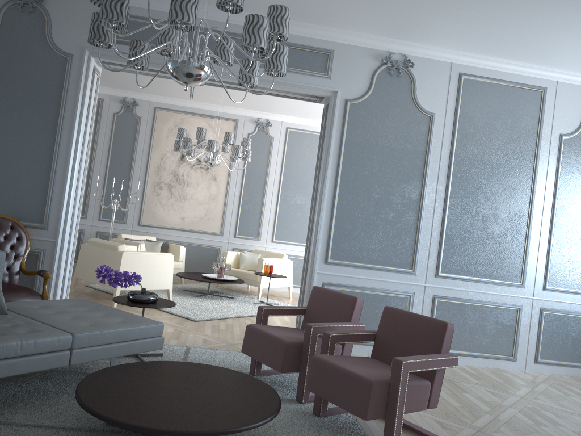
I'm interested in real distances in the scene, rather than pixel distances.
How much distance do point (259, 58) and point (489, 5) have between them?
1.84m

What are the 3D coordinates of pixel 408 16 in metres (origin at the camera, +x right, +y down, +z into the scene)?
(0.91, -1.49, 3.88)

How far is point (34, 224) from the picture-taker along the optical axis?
403cm

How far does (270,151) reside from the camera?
793 centimetres

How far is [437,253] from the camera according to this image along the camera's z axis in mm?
4453

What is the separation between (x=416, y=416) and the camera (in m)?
2.97

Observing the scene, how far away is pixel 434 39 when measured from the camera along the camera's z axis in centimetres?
425

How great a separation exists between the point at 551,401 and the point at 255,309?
10.5 feet

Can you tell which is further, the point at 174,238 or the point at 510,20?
the point at 174,238

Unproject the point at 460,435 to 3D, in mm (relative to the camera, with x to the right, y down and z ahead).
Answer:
(939, 1244, 2772)

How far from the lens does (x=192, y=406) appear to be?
205 cm

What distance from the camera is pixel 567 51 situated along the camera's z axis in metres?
4.15

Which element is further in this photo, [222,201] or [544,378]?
[222,201]

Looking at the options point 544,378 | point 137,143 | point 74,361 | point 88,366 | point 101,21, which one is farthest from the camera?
point 137,143

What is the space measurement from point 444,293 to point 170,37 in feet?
10.2

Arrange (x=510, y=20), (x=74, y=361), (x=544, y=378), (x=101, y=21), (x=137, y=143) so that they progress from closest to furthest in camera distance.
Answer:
(x=101, y=21) → (x=74, y=361) → (x=510, y=20) → (x=544, y=378) → (x=137, y=143)

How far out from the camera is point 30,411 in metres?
2.34

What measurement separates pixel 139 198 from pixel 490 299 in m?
5.27

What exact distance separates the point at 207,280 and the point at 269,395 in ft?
13.1

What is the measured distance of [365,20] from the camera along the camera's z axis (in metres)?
4.07

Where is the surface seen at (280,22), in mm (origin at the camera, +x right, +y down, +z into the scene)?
(-50, -890, 2399)

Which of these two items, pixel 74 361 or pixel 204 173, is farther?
pixel 204 173

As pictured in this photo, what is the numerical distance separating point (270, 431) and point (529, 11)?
3.25 meters
